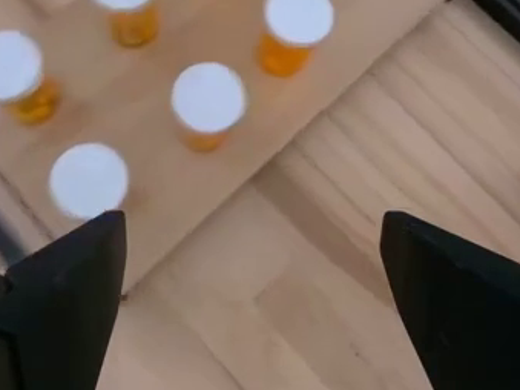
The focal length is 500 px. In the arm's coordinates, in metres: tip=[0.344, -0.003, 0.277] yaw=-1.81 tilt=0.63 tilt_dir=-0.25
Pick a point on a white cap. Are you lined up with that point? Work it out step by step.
White cap: at (88, 174)
Where the gripper would land if it went straight down: (221, 269)
Offset right in the picture ≈ -0.081 m
Offset up in the picture ≈ 0.050 m
Picture right, in the arm's axes = (cos(yaw), sin(yaw)) = (cos(-1.81), sin(-1.81)) = (-0.237, -0.972)
Picture up, in the arm's axes = (-sin(yaw), cos(yaw)) = (0.972, -0.237)
Move = offset right · picture right + offset up · picture up = -0.081 · (-0.237, -0.972) + 0.050 · (0.972, -0.237) = (0.068, 0.067) m
Target = tip + move = (0.344, -0.003) + (0.068, 0.067) = (0.412, 0.064) m
Length of the move = √(0.068² + 0.067²) = 0.095 m
Lined up (within 0.02 m)? 0.095 ≥ 0.02, so no
